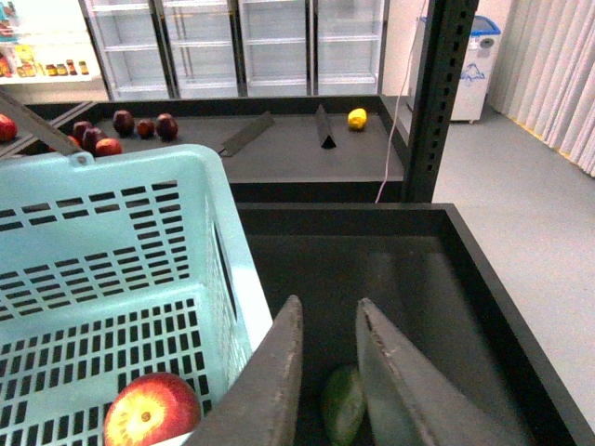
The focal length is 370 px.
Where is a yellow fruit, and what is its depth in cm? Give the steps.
Location: (358, 117)
Edges: (357, 108), (357, 131)
Apparent size = 131 - 108 = 23 px
Real size: about 8.4 cm
Distance = focal length * real size / apparent size = 370 * 8.4 / 23 = 135.1 cm
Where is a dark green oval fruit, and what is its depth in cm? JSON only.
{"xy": [344, 404], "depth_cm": 45.7}
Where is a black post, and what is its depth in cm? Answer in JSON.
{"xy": [446, 93], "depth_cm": 69.5}
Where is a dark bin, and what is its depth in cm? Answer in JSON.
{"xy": [465, 280], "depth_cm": 67.2}
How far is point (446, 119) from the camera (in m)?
0.72
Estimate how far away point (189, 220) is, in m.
0.42
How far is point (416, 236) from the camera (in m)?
0.82
